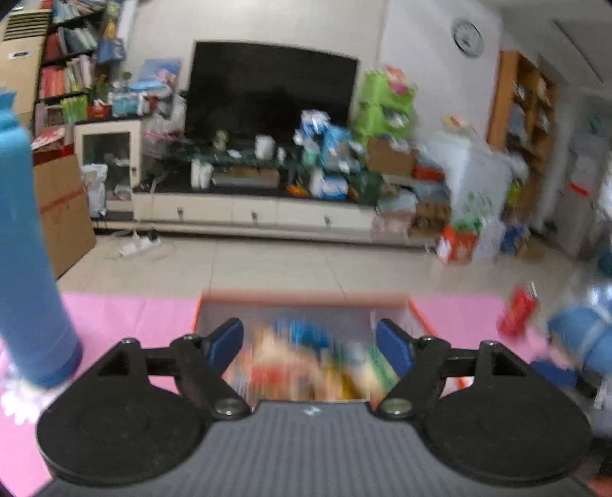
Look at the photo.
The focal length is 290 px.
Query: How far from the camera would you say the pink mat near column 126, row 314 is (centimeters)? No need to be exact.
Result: 39
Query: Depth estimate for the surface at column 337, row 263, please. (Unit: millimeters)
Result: 1560
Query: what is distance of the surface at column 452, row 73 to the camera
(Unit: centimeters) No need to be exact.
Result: 185
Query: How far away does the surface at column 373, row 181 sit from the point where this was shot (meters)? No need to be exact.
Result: 1.50
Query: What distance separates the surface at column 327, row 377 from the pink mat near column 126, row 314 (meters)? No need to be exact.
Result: 0.34
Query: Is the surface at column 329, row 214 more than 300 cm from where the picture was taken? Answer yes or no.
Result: no
